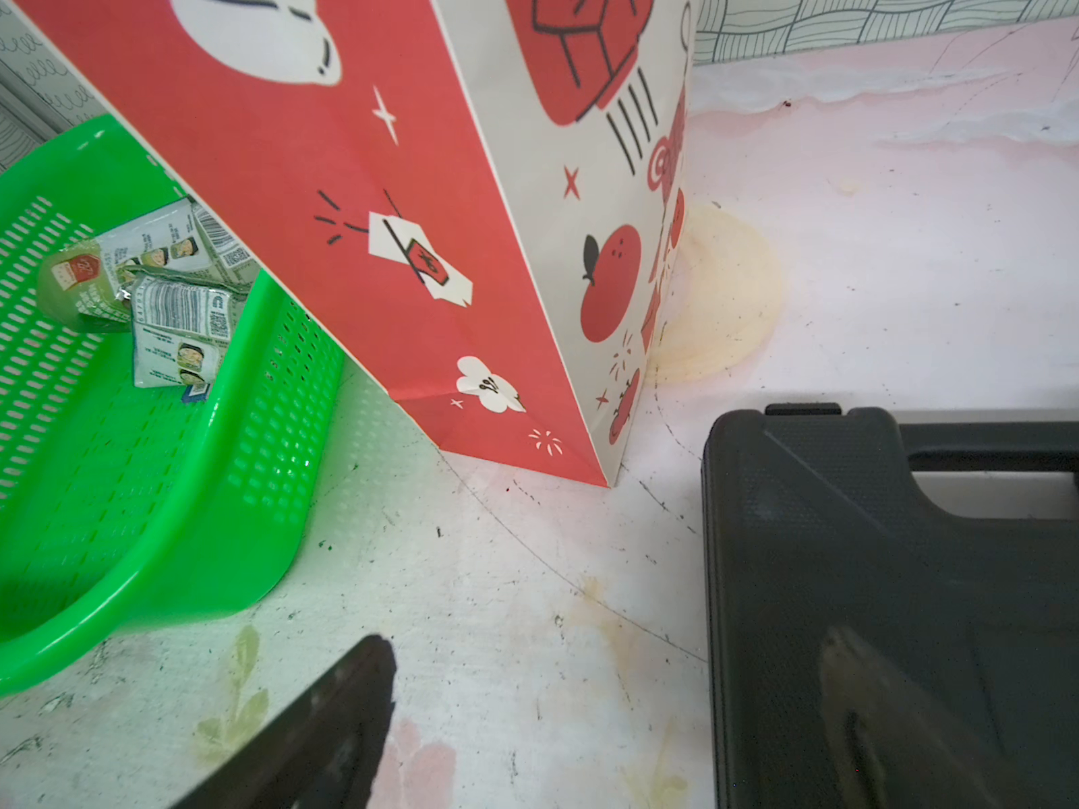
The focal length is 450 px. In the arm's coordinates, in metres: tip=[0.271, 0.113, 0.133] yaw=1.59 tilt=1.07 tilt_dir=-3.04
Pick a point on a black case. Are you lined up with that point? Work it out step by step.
Black case: pixel (1072, 630)
Going straight down, the gripper lands at: (645, 692)
Gap right in the picture ≈ 0.126 m
Gap up in the picture ≈ 0.011 m
Picture right, in the arm's axes = (cos(yaw), sin(yaw)) = (cos(1.59), sin(1.59)) = (-0.019, 1.000)
Picture up, in the arm's axes = (-sin(yaw), cos(yaw)) = (-1.000, -0.019)
Move = gap right × picture right + gap up × picture up = 0.126 × (-0.019, 1.000) + 0.011 × (-1.000, -0.019) = (-0.013, 0.126) m
New position = tip + move = (0.271, 0.113) + (-0.013, 0.126) = (0.258, 0.239) m
Length of the move = √((-0.013)² + 0.126²) = 0.127 m
Lined up (within 0.02 m)? 0.127 ≥ 0.02, so no
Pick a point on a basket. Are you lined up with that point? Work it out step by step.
Basket: pixel (137, 501)
Going straight down, the gripper lands at: (645, 692)
Gap right in the picture ≈ -0.305 m
Gap up in the picture ≈ 0.092 m
Picture right, in the arm's axes = (cos(yaw), sin(yaw)) = (cos(1.59), sin(1.59)) = (-0.019, 1.000)
Picture up, in the arm's axes = (-sin(yaw), cos(yaw)) = (-1.000, -0.019)
Move = gap right × picture right + gap up × picture up = -0.305 × (-0.019, 1.000) + 0.092 × (-1.000, -0.019) = (-0.086, -0.307) m
New position = tip + move = (0.271, 0.113) + (-0.086, -0.307) = (0.185, -0.194) m
Length of the move = √((-0.086)² + (-0.307)²) = 0.319 m
Lined up (within 0.02 m)? 0.319 ≥ 0.02, so no
